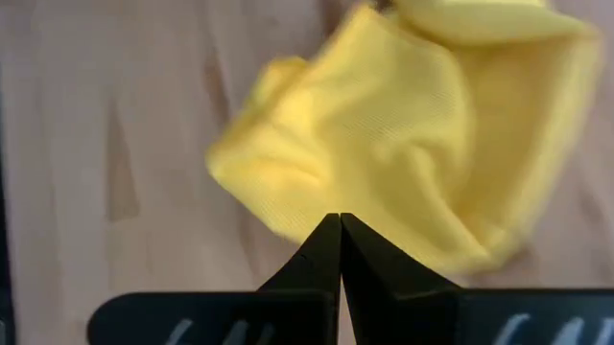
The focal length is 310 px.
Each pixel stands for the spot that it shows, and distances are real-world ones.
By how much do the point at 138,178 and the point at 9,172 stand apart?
13.7 cm

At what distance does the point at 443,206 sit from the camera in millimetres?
179

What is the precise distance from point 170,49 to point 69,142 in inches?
4.80

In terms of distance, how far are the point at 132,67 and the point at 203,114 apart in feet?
0.278

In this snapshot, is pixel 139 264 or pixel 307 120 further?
pixel 139 264

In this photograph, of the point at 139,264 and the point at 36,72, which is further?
the point at 36,72

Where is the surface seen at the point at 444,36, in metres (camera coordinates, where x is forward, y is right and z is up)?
(0.205, 0.087, 0.091)

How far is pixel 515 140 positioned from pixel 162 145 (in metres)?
0.251

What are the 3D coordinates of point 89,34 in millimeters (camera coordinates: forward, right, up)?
(282, -204, 127)

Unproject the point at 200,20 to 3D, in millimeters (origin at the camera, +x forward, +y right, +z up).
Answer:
(259, -95, 129)

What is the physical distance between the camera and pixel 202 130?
246 mm

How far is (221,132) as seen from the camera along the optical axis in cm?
24.2

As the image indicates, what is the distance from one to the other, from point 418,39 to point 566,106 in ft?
0.315

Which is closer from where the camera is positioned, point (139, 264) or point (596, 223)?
point (596, 223)

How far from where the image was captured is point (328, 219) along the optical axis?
9.8 centimetres

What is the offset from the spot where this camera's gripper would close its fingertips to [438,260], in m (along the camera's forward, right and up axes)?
(0.064, 0.060, -0.030)

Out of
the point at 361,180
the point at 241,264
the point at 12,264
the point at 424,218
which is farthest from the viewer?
the point at 12,264

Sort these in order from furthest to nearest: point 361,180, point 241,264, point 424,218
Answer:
point 241,264 > point 361,180 > point 424,218

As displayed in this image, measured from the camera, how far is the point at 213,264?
23.0 centimetres

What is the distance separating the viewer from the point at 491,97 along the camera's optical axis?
7.78 inches

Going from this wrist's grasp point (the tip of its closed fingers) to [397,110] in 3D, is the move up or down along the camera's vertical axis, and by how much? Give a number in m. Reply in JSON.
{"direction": "up", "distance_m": 0.060}

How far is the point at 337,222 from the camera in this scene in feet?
0.313

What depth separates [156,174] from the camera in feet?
0.818

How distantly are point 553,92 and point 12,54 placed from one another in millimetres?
449

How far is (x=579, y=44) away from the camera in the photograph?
0.177m

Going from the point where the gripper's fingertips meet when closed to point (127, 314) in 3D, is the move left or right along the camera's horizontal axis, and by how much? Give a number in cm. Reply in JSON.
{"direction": "left", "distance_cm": 3.2}

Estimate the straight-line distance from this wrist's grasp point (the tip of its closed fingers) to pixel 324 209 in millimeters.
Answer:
88
